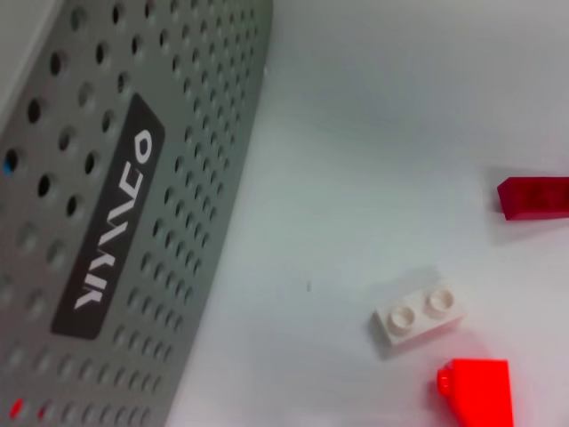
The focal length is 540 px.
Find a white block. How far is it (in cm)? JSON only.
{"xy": [416, 312], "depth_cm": 20.4}
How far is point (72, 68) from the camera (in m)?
0.102
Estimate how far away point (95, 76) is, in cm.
11.0
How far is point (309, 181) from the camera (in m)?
0.239
